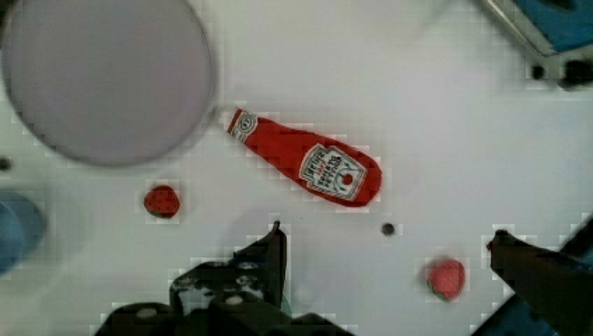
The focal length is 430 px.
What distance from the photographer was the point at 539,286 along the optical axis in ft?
0.46

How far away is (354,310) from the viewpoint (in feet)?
1.67

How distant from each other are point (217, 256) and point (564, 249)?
402mm

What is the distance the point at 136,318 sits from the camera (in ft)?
0.31

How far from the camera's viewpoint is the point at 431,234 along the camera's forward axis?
1.682 ft

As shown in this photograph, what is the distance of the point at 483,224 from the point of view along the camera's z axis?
51.5 cm

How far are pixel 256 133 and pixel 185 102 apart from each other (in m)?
0.08

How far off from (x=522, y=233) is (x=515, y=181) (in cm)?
6.2

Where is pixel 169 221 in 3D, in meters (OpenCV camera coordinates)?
(-0.151, 0.066, 0.490)

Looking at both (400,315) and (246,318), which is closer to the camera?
(246,318)

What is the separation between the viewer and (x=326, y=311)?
0.51 meters

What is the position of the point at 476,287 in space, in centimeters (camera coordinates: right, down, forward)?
(20.4, 14.7, 51.1)

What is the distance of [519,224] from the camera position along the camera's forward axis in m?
0.51

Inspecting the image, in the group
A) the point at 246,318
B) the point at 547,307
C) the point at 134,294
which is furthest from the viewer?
the point at 134,294

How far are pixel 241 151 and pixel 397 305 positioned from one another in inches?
10.15

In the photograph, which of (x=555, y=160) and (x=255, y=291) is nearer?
(x=255, y=291)

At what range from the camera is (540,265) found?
0.449 ft
